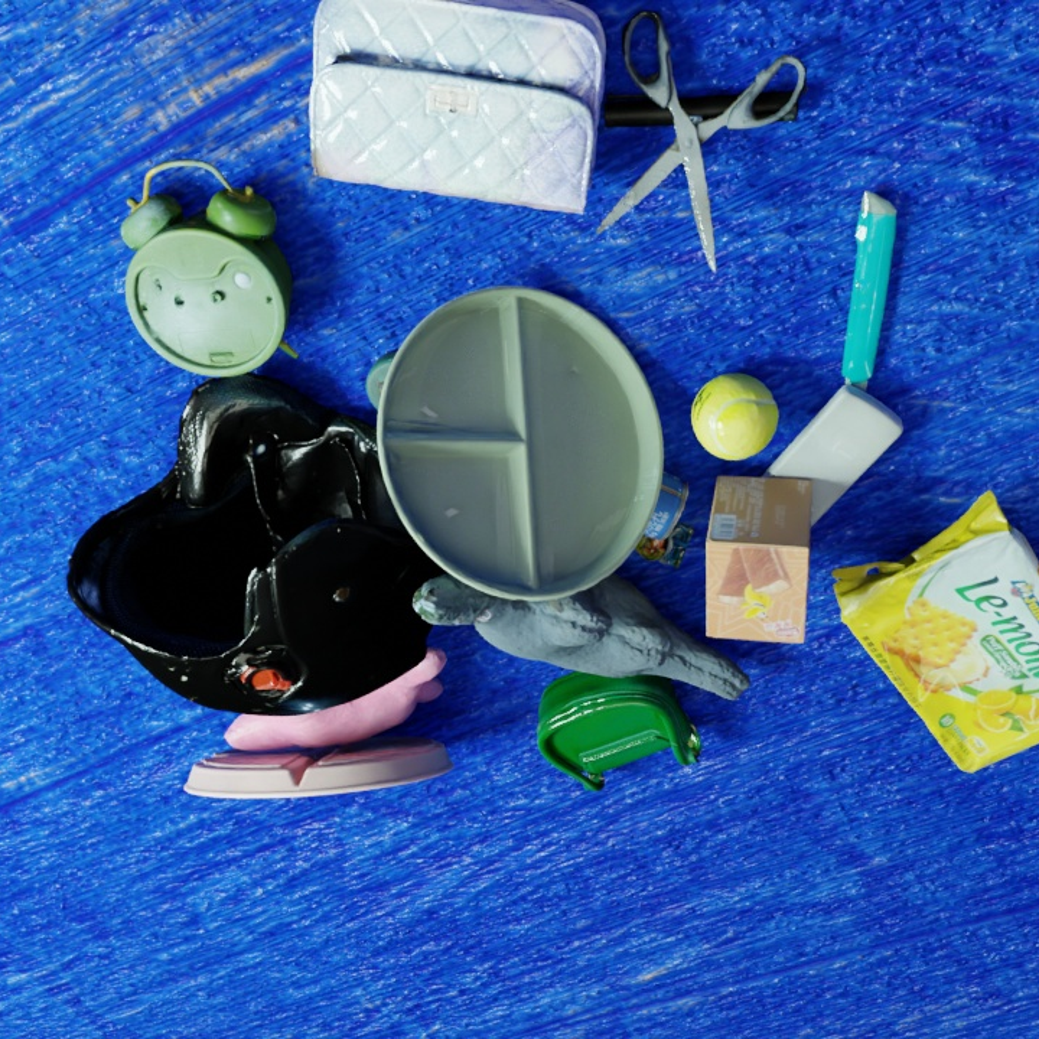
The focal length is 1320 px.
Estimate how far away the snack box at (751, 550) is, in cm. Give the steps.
Opposite edges: (760, 477), (754, 640)
Physical size ~ 12.8 cm
Apparent size = sqrt((760 - 754)**2 + (640 - 477)**2) = 163 px
Depth = focal length * physical size / apparent size = 1320 * 12.8 / 163 = 103.7 cm
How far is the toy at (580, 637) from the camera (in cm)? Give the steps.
Opposite edges: (412, 605), (735, 665)
Physical size ~ 26.5 cm
Apparent size = sqrt((735 - 412)**2 + (665 - 605)**2) = 329 px
Depth = focal length * physical size / apparent size = 1320 * 26.5 / 329 = 106.3 cm
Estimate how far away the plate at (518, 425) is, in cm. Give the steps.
Opposite edges: (518, 287), (518, 599)
Physical size ~ 22.8 cm
Apparent size = 599 - 287 = 312 px
Depth = focal length * physical size / apparent size = 1320 * 22.8 / 312 = 96.5 cm
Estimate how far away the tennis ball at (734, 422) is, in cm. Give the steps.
Opposite edges: (733, 373), (733, 461)
Physical size ~ 6.7 cm
Apparent size = 461 - 373 = 88 px
Depth = focal length * physical size / apparent size = 1320 * 6.7 / 88 = 100.5 cm
